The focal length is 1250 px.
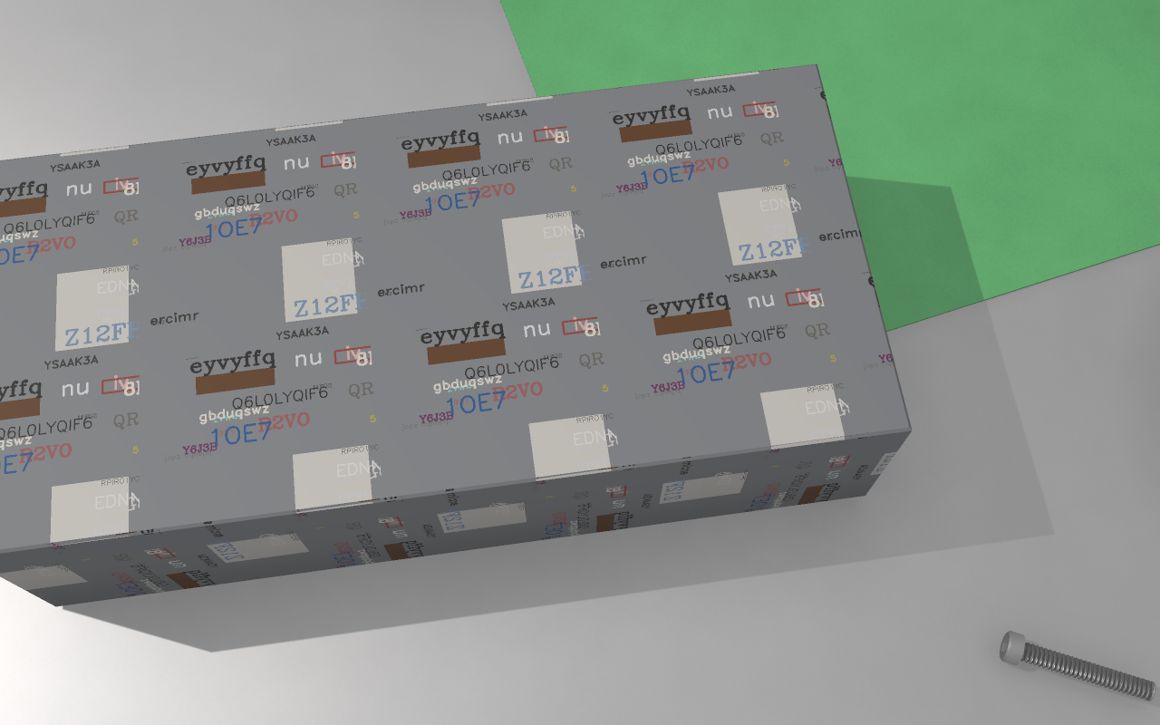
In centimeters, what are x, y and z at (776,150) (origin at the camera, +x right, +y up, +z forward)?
(5.8, 6.2, 36.6)

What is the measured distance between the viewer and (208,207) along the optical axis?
359 millimetres

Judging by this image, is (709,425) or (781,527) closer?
(709,425)

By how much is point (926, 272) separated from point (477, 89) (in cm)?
17.1

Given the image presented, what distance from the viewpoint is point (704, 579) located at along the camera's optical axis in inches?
14.95

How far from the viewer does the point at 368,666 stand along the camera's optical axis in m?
0.37

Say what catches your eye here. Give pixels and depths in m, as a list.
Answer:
- box (432, 334): 0.343 m

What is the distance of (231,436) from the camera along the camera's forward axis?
1.089 feet

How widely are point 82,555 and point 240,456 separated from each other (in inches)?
1.99

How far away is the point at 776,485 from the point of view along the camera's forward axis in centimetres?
36.3

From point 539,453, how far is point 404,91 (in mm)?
178

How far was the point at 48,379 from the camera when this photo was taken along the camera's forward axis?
338 mm

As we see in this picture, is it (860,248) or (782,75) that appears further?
(782,75)

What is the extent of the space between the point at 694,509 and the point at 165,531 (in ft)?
0.50

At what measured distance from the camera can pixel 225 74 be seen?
17.80 inches

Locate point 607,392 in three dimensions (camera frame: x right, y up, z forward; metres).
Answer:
(0.007, -0.008, 0.337)

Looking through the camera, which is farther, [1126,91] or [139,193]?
[1126,91]

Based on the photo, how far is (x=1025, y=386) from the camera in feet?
1.33
